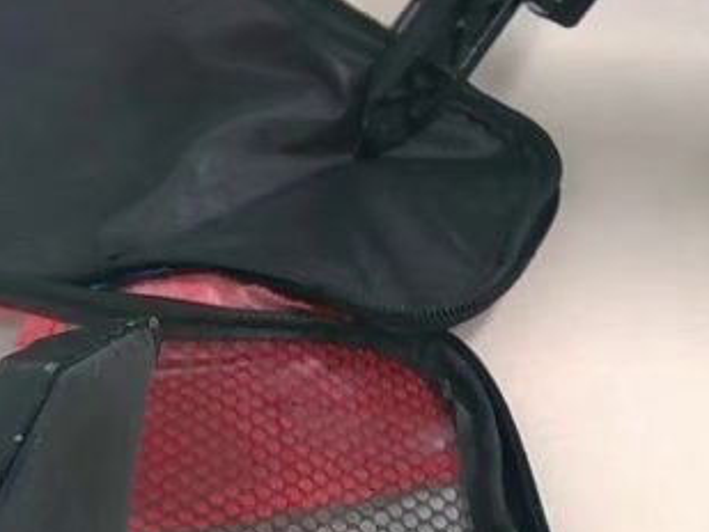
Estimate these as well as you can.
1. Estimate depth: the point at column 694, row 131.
12.4 in.
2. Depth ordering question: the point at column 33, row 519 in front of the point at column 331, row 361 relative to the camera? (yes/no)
Yes.
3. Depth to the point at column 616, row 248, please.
10.7 in.
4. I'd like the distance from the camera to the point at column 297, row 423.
8.7 in.
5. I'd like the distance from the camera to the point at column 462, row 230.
10.7 in.
